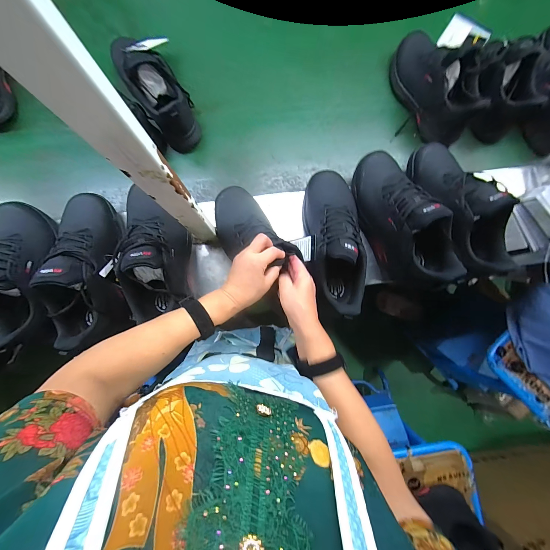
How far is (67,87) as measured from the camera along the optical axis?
151 millimetres

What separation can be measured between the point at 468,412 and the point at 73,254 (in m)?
1.62

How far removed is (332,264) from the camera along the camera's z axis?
537mm

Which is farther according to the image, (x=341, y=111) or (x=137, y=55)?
(x=341, y=111)

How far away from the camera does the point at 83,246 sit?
0.45 metres

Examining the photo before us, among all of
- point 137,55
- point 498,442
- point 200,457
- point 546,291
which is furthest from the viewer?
point 498,442

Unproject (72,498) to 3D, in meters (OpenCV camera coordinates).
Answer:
(-0.109, 0.120, 0.133)

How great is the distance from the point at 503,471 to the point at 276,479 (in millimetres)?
1521

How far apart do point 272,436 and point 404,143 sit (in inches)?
27.80

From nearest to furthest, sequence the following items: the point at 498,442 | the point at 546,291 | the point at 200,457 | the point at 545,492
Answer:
1. the point at 200,457
2. the point at 546,291
3. the point at 545,492
4. the point at 498,442

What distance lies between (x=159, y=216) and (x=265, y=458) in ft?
1.46

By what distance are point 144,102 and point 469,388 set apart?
4.997ft

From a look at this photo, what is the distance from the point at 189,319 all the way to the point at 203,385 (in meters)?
0.14

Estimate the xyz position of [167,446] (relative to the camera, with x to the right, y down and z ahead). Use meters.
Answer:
(-0.070, 0.111, 0.161)

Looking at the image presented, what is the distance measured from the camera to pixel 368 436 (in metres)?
0.30

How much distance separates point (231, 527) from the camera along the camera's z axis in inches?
5.31

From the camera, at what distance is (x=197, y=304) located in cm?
34.7

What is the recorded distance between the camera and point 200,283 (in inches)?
22.38

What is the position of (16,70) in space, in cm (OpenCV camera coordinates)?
(-14.5, -11.4, 13.9)

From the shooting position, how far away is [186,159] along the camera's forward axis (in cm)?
60.3

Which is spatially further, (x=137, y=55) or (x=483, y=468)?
(x=483, y=468)

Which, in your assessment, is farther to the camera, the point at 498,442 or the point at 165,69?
the point at 498,442

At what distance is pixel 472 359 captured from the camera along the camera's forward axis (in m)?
1.01
